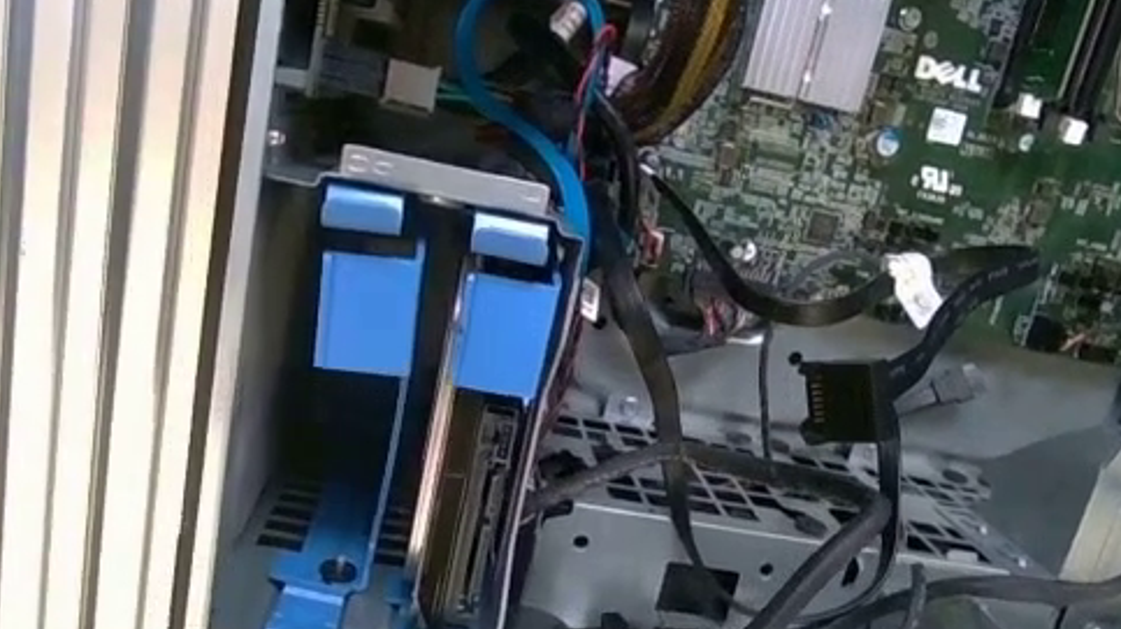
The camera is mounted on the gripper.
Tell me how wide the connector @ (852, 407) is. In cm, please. 1.4cm.
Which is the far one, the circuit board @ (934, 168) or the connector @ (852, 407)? The circuit board.
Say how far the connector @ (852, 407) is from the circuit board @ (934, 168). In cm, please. 21.8cm.
